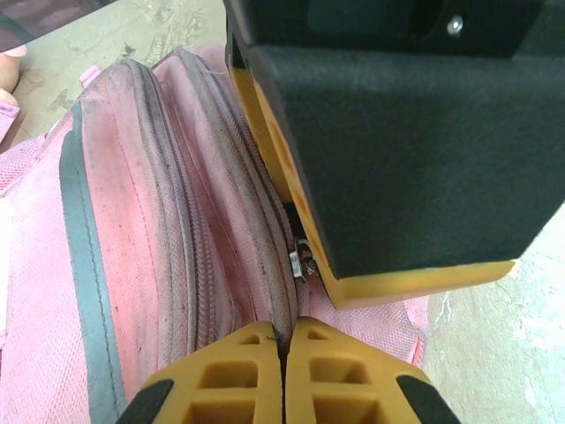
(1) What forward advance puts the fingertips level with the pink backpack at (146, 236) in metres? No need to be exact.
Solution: Roughly 0.03 m.
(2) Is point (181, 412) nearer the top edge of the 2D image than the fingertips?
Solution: No.
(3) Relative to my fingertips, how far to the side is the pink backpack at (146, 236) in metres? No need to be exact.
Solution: Roughly 0.05 m left.
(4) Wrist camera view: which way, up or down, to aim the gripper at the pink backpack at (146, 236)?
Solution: Go up to aim at the pink backpack at (146, 236).
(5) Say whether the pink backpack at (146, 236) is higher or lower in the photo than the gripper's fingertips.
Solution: The pink backpack at (146, 236) is higher in the photo.
